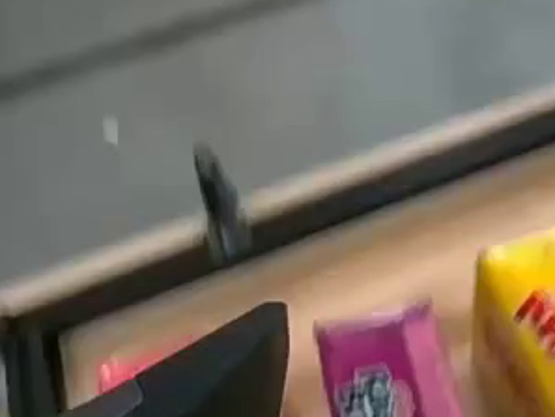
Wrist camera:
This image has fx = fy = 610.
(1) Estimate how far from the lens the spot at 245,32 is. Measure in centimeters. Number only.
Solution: 171.3
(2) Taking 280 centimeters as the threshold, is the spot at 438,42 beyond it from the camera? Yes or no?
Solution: no
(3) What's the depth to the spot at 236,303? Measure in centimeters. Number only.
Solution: 35.2
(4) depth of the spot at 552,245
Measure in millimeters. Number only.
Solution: 206
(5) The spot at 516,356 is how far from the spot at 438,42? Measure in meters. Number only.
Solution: 1.466
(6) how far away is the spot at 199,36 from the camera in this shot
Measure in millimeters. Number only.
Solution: 1746
